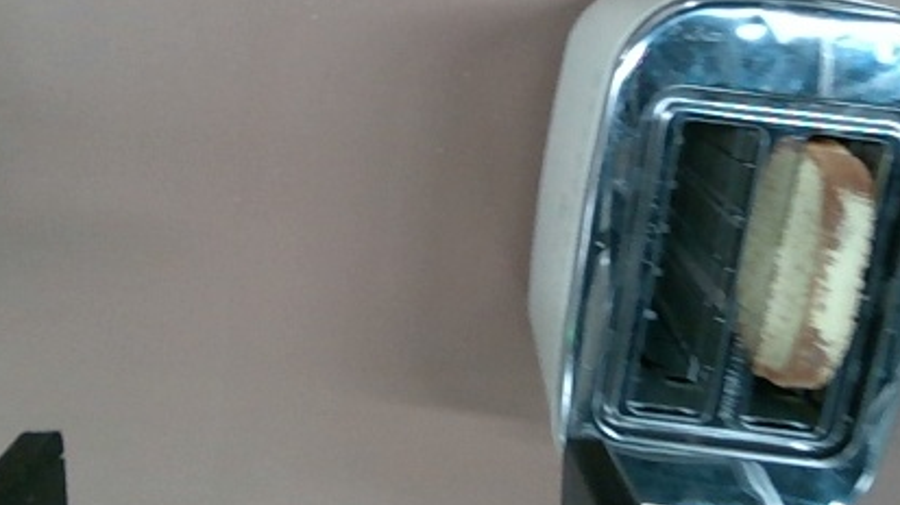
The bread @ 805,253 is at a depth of 335 millimeters.
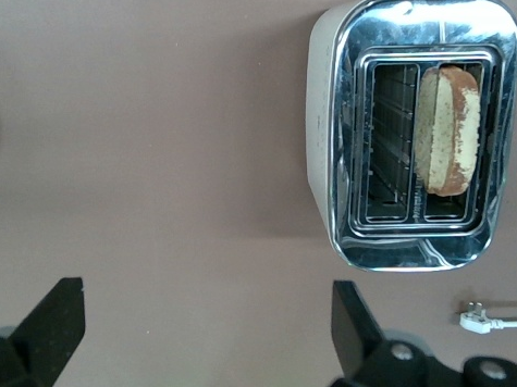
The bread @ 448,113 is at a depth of 317 millimeters.
